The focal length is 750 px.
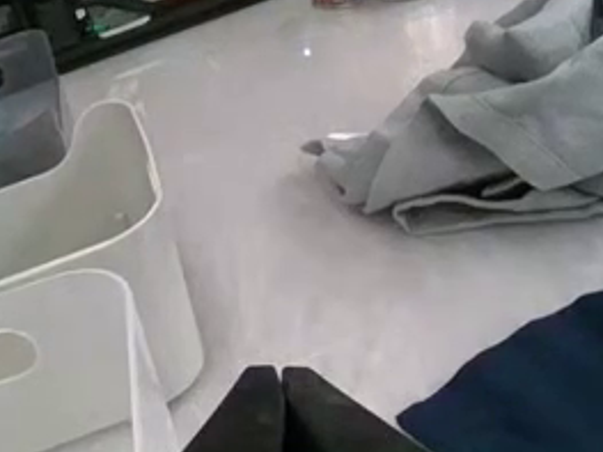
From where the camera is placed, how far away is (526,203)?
33.4 centimetres

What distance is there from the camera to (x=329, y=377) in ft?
0.915

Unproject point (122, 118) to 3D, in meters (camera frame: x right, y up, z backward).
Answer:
(-0.083, 0.050, -0.340)

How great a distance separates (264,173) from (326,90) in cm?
10.8

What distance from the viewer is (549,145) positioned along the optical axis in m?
0.317

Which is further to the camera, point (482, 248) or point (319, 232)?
point (319, 232)

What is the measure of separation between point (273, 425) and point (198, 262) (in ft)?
0.945

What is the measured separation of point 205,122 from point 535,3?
22.0 cm

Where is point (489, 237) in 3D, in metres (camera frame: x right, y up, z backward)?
(0.080, -0.005, -0.332)

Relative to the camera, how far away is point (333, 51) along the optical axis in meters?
0.566

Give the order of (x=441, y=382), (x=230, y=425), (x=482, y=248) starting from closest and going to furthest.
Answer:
(x=230, y=425), (x=441, y=382), (x=482, y=248)

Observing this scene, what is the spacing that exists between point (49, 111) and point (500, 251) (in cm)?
24.2

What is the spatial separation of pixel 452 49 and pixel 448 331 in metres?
0.279

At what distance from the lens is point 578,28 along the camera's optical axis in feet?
1.139

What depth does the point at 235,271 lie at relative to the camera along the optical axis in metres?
0.351

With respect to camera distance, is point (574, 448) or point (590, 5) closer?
point (574, 448)

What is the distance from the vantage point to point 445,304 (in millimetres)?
301

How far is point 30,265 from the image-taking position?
37.4cm

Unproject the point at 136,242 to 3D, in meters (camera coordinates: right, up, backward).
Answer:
(-0.055, -0.005, -0.240)

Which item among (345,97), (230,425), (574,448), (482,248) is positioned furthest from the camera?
(345,97)

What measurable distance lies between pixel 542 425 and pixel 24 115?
0.978ft

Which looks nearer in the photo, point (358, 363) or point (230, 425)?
point (230, 425)

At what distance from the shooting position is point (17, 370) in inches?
9.85
